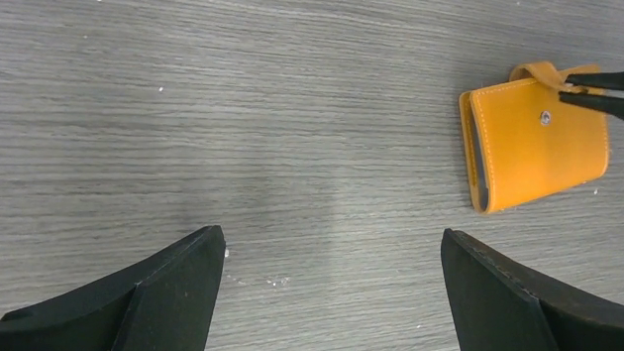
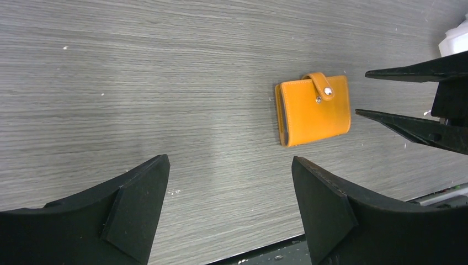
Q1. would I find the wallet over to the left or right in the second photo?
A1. Right

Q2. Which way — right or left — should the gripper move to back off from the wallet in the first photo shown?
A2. Left

